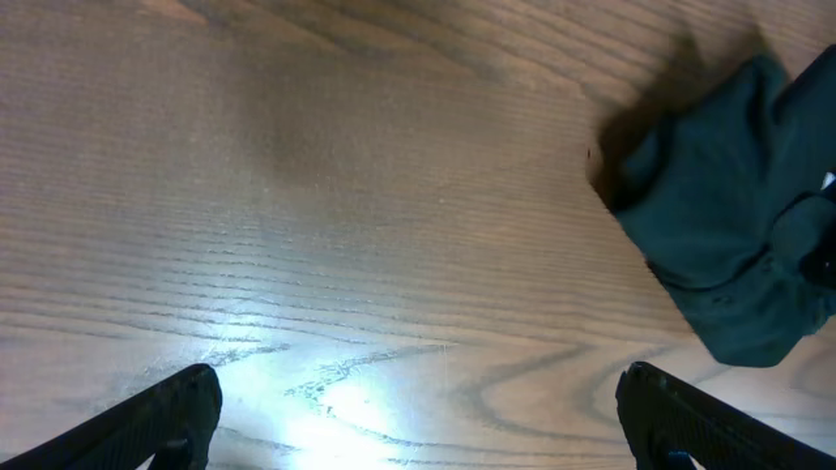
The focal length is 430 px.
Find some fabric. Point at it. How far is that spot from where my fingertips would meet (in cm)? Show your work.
Where the fingertips would meet: at (418, 385), depth ≈ 9.5 cm
Fabric: at (724, 210), depth ≈ 28.5 cm
Forward = object depth - fingertip depth = 28.5 - 9.5 = 19.0 cm
Right of the fingertips ≈ 20.6 cm
Down from the fingertips ≈ -5.1 cm
Straight-line distance = sqrt(forward^2 + right^2 + down^2) = sqrt(19.0^2 + 20.6^2 + (-5.1)^2) = 28.5 cm
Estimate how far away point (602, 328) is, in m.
0.329
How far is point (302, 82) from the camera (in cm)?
24.7
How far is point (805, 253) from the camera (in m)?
0.301
